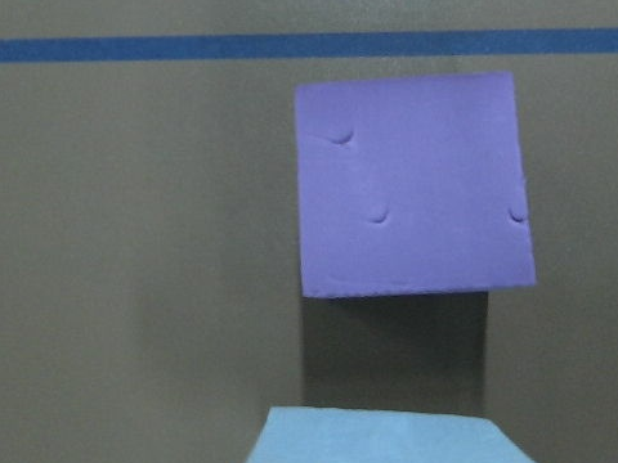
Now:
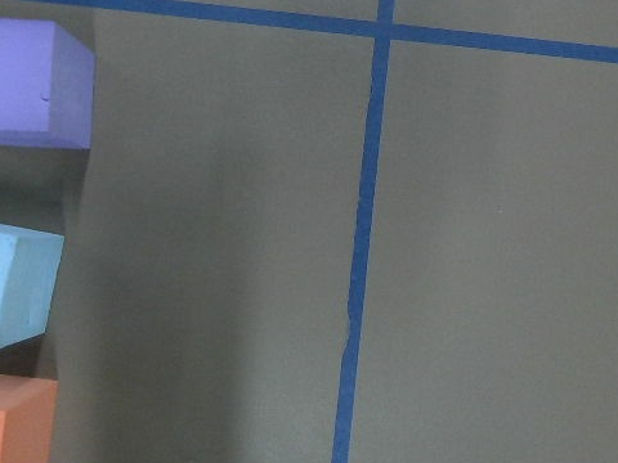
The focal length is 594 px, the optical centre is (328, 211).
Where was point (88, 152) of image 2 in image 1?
[485, 296]
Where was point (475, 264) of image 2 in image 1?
out of view
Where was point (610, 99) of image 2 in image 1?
out of view
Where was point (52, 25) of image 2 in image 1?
[507, 79]
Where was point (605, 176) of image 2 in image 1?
out of view
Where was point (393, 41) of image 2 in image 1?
out of view
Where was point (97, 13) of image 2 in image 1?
[466, 62]
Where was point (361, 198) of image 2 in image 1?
out of view
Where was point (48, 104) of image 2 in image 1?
[525, 229]
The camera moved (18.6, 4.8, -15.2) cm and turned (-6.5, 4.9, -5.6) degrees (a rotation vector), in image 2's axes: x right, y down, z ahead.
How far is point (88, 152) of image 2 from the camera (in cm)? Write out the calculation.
Same point in image 1: (485, 296)
Lens distortion: small
Without the rotation = (485, 296) rotated by (6.5, -4.9, 5.6) degrees = (425, 239)
Parallax in x = 425 - 88 = 337 px
Pixels from centre = 425 - 328 = 97 px
Depth = (focal length * move right - pixels from centre * move ahead) / parallax = (594 * 18.6 - 97 * (-15.2)) / 337 = (11048.4 - (-1474.4)) / 337 = 12522.8 / 337 = 37.2 cm
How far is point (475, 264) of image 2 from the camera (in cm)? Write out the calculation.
Same point in image 1: out of view, so can't triangulate
Depth ~ 37.6 cm
